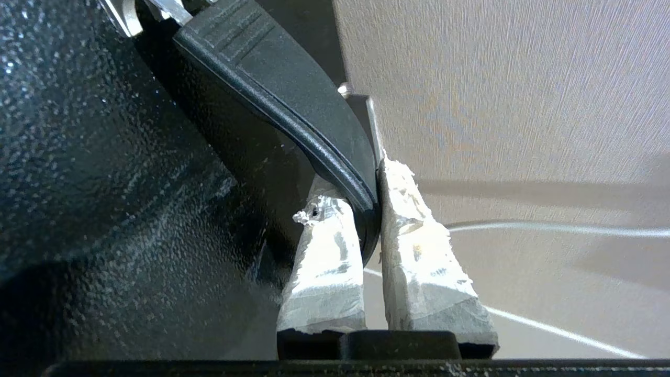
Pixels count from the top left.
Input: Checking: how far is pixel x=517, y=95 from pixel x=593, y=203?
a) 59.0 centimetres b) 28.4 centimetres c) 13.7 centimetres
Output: c
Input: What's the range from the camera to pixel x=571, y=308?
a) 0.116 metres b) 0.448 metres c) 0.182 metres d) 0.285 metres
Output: b
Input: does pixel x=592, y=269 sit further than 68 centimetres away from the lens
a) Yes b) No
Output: b
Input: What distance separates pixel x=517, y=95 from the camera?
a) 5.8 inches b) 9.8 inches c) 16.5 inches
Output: b
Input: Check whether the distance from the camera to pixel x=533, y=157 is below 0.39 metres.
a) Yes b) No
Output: a
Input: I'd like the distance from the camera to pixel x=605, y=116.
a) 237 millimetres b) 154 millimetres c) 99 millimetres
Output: a
